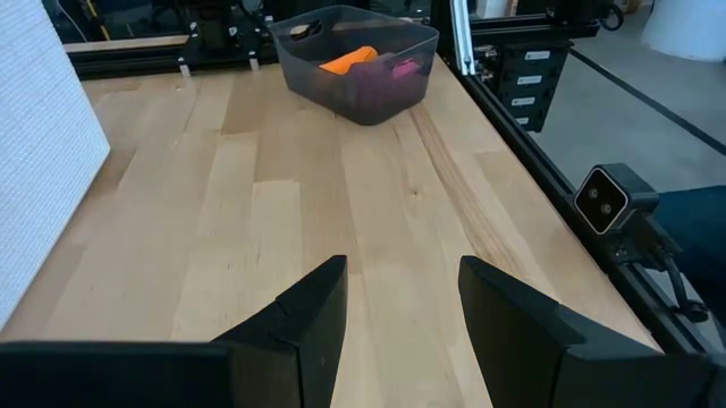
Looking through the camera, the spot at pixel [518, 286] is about 83 millimetres away.
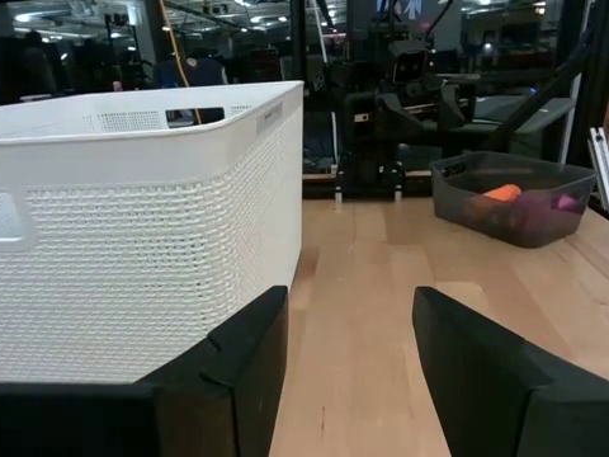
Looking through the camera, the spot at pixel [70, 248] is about 226 millimetres away.
